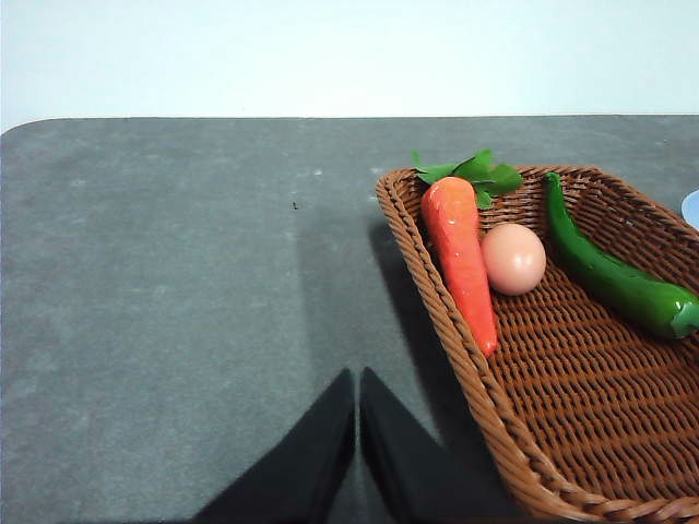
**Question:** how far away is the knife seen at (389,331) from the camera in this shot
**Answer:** The camera can't see the knife from here.

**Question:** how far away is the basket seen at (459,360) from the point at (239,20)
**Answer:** About 23.5 inches, straight-line.

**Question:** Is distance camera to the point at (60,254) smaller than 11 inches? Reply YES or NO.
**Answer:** NO

